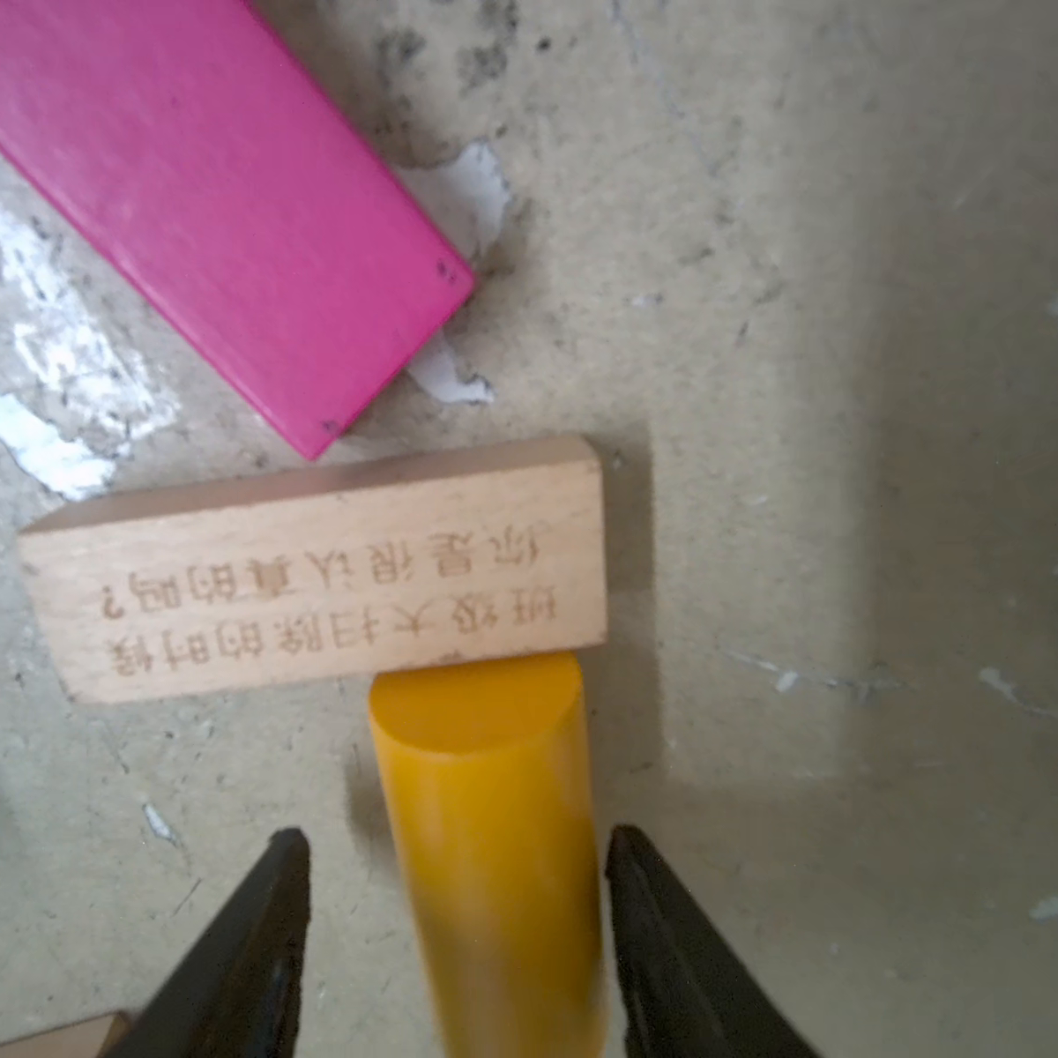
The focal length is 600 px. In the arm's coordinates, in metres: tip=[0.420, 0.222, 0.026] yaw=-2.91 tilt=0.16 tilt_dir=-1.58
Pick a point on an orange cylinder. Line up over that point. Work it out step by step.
Orange cylinder: pixel (478, 729)
Where the gripper would land: (450, 867)
Error right in the picture ~ 0.002 m
Error up in the picture ~ 0.032 m
Picture right, in the arm's axes = (cos(yaw), sin(yaw)) = (cos(-2.91), sin(-2.91)) = (-0.973, -0.230)
Picture up, in the arm's axes = (-sin(yaw), cos(yaw)) = (0.230, -0.973)
Move = error right * picture right + error up * picture up = 0.002 * (-0.973, -0.230) + 0.032 * (0.230, -0.973) = (0.005, -0.032) m
New position = tip + move = (0.420, 0.222) + (0.005, -0.032) = (0.425, 0.190) m
Length of the move = sqrt(0.005**2 + (-0.032)**2) = 0.032 m
Lined up before moving (within 0.02 m)? 0.032 >= 0.02, so no
